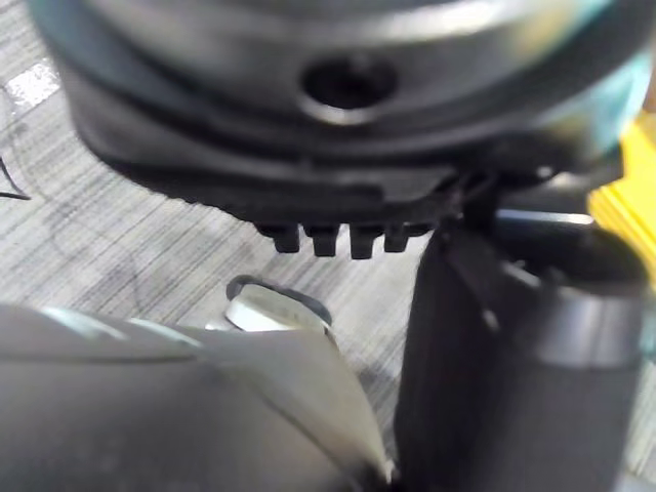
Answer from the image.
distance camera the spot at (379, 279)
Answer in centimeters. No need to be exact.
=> 63 cm
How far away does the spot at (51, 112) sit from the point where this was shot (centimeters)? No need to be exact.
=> 51 cm
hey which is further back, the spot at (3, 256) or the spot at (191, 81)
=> The spot at (3, 256)
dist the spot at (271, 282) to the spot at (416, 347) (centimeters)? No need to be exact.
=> 54 cm
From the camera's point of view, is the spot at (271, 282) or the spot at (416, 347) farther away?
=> The spot at (271, 282)
